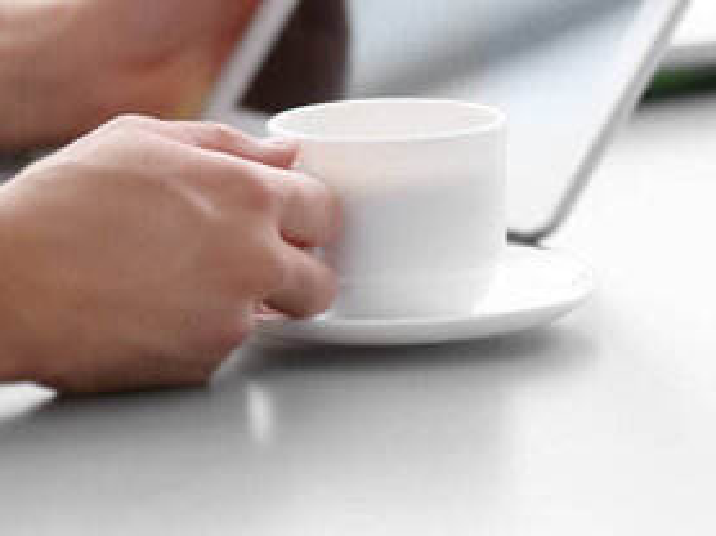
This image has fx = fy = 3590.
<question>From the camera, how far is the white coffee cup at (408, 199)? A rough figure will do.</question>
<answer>About 116 cm</answer>
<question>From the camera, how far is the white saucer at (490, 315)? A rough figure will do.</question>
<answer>About 116 cm</answer>
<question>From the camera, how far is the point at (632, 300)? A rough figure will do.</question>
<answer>About 121 cm</answer>
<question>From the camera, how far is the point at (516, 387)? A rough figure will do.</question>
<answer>About 113 cm</answer>
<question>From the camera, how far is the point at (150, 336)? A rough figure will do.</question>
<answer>About 113 cm</answer>
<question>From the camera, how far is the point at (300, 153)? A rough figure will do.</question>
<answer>About 118 cm</answer>
